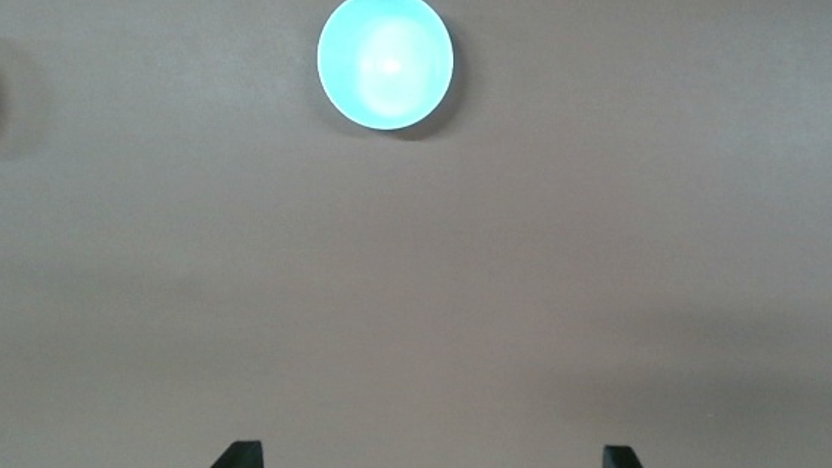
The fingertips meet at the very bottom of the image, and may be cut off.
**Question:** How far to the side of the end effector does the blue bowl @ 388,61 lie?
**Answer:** 6.8 centimetres to the left.

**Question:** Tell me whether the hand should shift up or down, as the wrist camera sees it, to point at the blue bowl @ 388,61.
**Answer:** Up.

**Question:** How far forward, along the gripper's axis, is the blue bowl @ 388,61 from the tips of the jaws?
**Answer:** About 39.9 centimetres.

